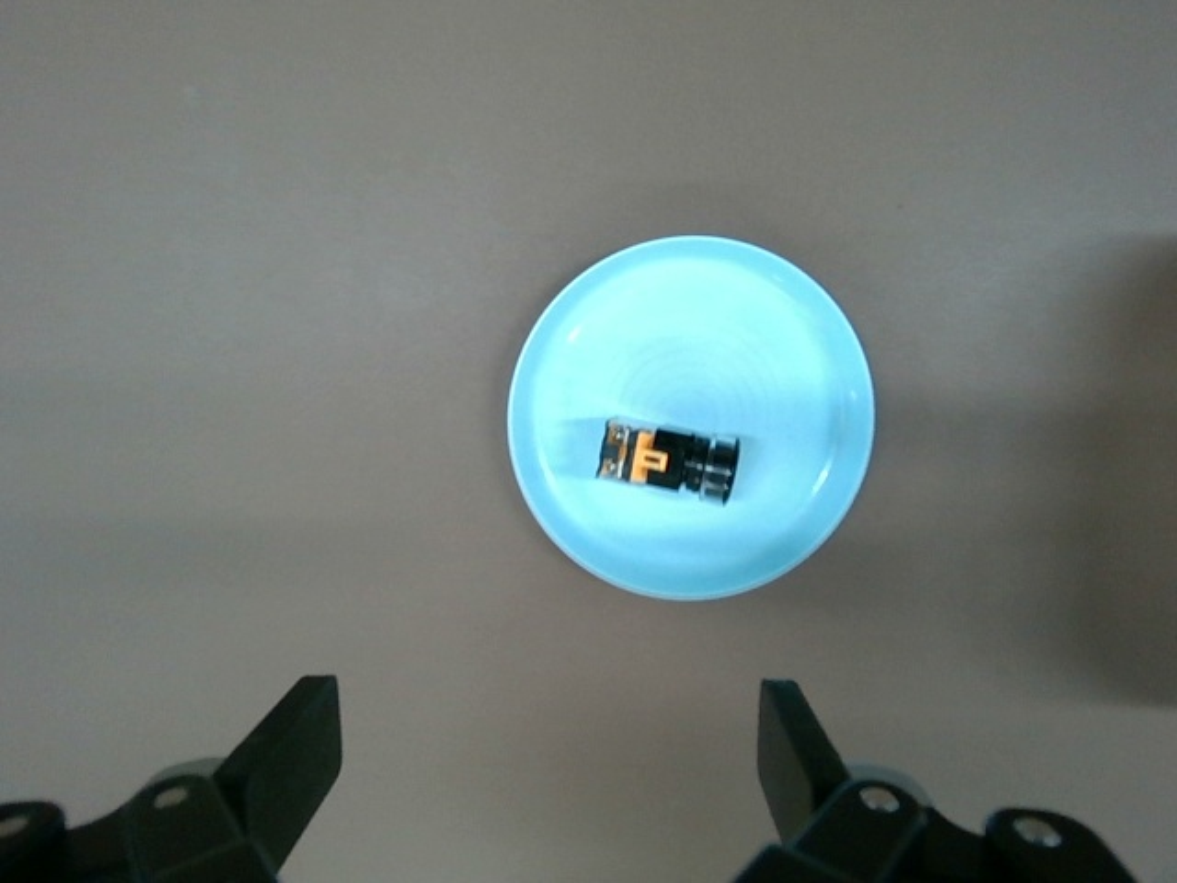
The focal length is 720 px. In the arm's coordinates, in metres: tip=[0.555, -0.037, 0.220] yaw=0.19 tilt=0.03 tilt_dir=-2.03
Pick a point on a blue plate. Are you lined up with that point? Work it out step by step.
Blue plate: pixel (705, 335)
Where the gripper would land: (582, 519)
Gap right in the picture: about 0.065 m
Gap up in the picture: about 0.096 m
Picture right, in the arm's axes = (cos(yaw), sin(yaw)) = (cos(0.19), sin(0.19)) = (0.982, 0.189)
Picture up, in the arm's axes = (-sin(yaw), cos(yaw)) = (-0.189, 0.982)
Move = gap right * picture right + gap up * picture up = 0.065 * (0.982, 0.189) + 0.096 * (-0.189, 0.982) = (0.046, 0.107) m
New position = tip + move = (0.555, -0.037) + (0.046, 0.107) = (0.601, 0.070) m
Length of the move = sqrt(0.046^2 + 0.107^2) = 0.116 m
Lined up (within 0.02 m)? 0.116 >= 0.02, so no
